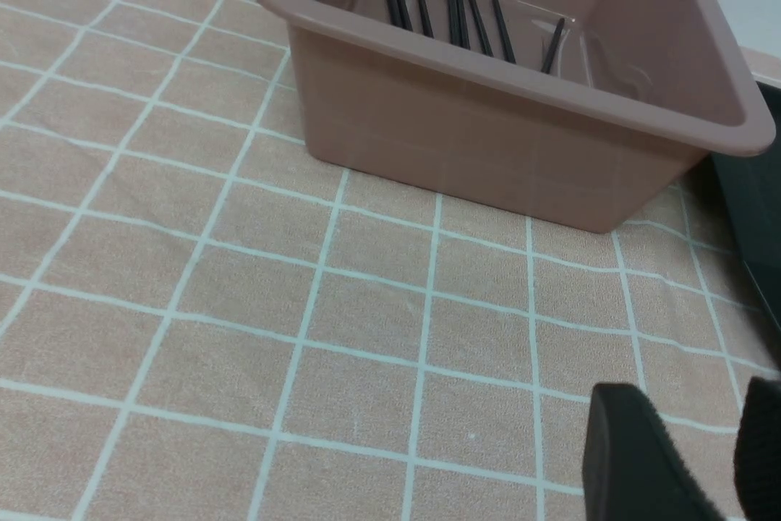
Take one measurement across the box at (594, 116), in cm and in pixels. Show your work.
True span: about 19.8 cm
Endpoints: (302, 116), (771, 116)
Span in the image = 771 - 302 = 469 px
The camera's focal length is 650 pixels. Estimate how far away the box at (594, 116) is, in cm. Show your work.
Depth = focal length * true span / span in the image = 650 * 19.8 / 469 = 27.4 cm
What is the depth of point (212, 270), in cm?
25.1
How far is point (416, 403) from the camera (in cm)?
23.8
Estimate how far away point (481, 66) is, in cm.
24.1
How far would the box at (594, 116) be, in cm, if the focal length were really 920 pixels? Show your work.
Depth = focal length * true span / span in the image = 920 * 19.8 / 469 = 38.8 cm
